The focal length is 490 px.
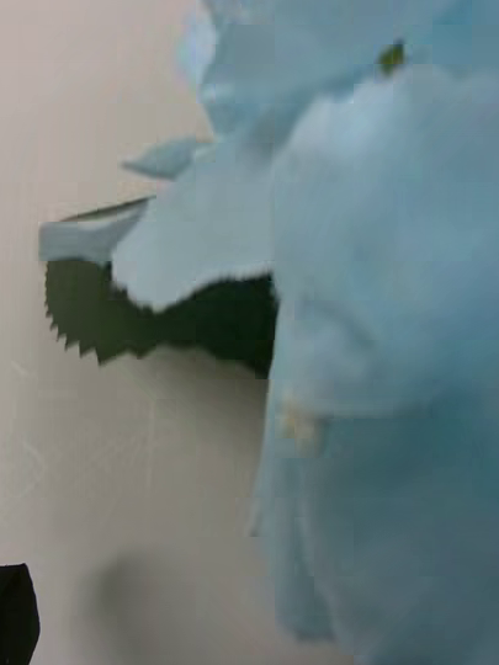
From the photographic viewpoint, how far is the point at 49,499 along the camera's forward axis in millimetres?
130

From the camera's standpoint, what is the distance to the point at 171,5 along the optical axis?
158mm

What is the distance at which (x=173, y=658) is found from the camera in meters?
0.122

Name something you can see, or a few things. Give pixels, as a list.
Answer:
- blue flowers [404, 352]

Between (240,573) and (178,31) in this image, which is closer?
(240,573)

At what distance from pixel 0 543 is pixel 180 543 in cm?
4.8

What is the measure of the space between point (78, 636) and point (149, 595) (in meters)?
0.021

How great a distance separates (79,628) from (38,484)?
3.9 cm

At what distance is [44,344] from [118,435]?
34 mm

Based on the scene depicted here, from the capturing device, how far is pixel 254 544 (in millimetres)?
127

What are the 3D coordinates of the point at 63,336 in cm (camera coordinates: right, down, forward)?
(-5.3, 0.1, 13.8)

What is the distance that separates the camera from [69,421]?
0.438 ft

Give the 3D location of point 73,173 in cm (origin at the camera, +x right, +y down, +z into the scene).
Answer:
(-5.4, -4.9, 14.7)

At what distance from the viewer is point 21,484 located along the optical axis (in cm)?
13.1

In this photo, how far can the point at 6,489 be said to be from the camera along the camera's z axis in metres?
0.131

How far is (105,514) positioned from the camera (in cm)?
12.9
